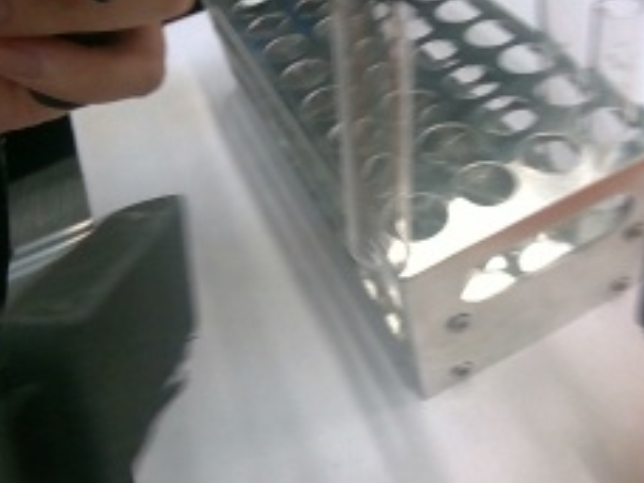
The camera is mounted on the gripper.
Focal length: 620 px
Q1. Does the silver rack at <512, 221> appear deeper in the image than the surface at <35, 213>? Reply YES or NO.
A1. NO

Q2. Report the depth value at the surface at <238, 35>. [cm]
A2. 27.6 cm

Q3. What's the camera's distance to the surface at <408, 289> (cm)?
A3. 17.4 cm

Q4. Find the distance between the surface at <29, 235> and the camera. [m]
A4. 1.332 m

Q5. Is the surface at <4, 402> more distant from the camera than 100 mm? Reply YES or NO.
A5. NO

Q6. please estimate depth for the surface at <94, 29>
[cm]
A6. 17.0 cm

